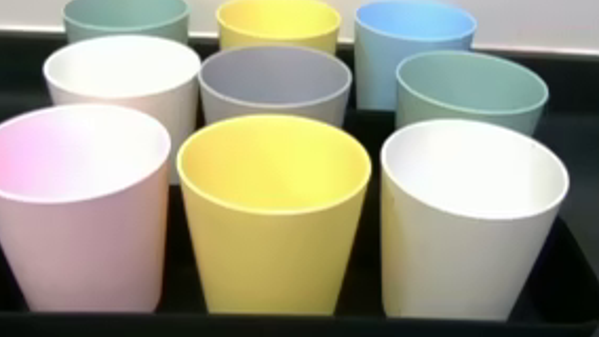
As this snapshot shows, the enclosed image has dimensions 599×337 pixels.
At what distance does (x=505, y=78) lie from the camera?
1.175 feet

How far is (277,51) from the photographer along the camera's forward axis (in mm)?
364

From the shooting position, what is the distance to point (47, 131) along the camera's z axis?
0.928 feet

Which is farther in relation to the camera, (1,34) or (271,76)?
(1,34)

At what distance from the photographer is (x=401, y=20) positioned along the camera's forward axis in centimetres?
43.1

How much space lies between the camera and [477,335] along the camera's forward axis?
0.257 metres

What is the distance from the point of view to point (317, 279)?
259 mm

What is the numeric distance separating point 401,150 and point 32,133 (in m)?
0.151

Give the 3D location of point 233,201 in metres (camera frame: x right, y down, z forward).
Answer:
(-0.028, 0.014, 0.293)

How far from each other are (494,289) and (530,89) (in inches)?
5.02

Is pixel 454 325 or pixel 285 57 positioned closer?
pixel 454 325

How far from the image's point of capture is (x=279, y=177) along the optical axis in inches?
11.66

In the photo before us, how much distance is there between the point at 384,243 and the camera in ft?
0.903

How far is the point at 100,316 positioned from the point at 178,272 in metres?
0.082

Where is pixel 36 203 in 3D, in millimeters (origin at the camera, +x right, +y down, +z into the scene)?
(-91, 12, 238)

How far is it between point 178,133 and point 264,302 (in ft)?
0.377

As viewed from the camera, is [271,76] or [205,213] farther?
[271,76]

